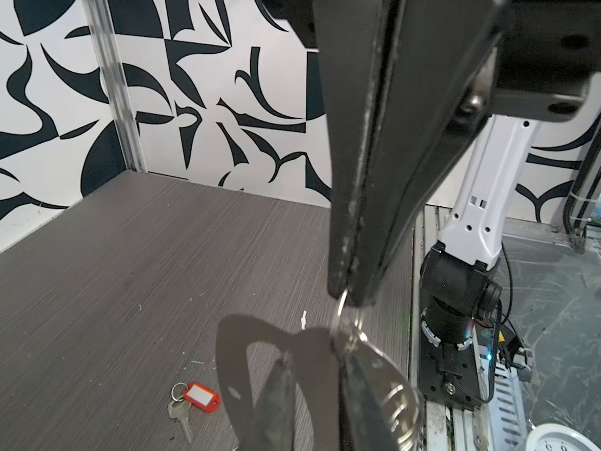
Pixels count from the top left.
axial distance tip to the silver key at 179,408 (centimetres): 18.2
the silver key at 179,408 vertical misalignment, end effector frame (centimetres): 30.6 down
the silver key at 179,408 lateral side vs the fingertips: left
